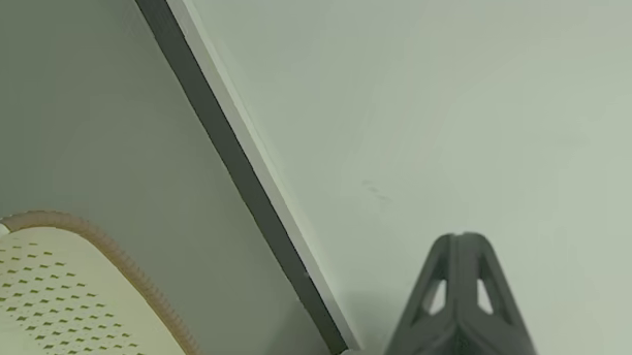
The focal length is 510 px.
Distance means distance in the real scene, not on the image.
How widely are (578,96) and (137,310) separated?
50.6cm

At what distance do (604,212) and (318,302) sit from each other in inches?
18.74

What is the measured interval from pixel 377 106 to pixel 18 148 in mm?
369

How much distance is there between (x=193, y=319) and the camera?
0.696m

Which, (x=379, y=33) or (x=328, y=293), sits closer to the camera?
(x=379, y=33)

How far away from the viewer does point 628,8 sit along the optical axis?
19.16 inches

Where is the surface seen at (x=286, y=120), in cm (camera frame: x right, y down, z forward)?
(-3.4, -7.3, 68.6)

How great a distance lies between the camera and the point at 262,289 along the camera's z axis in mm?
825

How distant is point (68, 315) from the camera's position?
455 millimetres

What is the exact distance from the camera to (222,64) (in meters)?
0.680

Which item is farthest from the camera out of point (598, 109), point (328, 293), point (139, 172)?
point (328, 293)

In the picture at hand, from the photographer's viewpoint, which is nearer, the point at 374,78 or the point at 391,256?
the point at 374,78

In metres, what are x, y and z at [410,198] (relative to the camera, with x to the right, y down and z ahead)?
(0.129, 0.029, 0.683)

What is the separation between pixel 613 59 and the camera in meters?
0.513

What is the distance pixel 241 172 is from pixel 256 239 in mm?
132

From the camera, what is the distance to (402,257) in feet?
2.413

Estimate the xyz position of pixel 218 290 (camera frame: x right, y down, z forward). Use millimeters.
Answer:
(-134, 162, 746)

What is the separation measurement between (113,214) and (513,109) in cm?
47.9

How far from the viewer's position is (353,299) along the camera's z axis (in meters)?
0.805

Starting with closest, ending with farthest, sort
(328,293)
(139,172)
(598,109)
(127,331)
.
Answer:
(127,331) < (598,109) < (139,172) < (328,293)

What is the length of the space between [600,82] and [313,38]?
13.43 inches

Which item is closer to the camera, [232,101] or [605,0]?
[605,0]

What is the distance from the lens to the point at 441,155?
63.9cm
